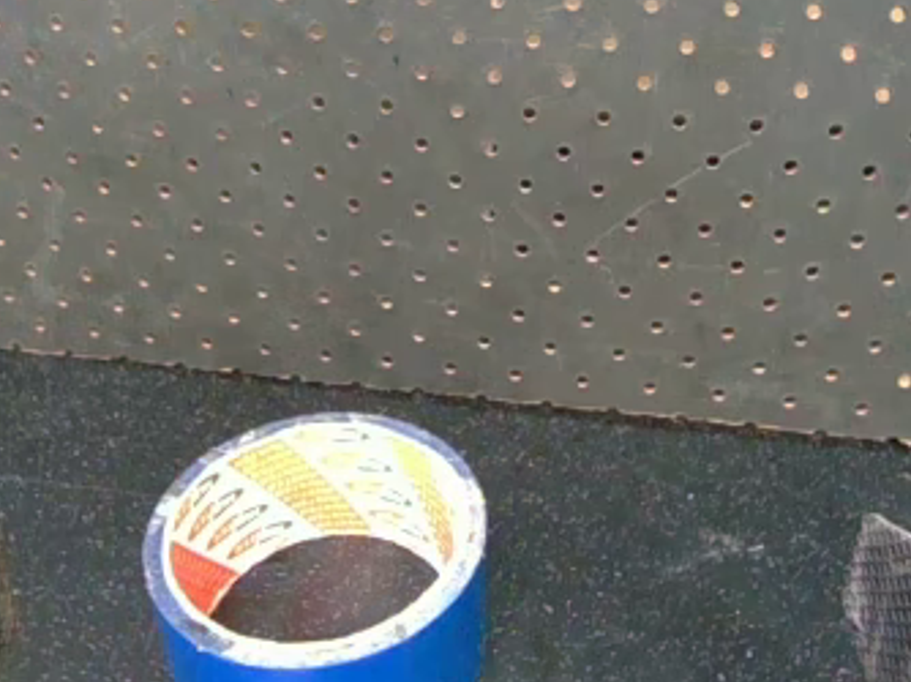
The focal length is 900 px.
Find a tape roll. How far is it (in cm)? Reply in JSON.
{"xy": [317, 525], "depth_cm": 29.6}
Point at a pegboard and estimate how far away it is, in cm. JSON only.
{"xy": [729, 99], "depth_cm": 29.6}
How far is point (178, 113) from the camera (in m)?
0.339
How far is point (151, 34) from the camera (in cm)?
32.9
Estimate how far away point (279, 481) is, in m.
0.278
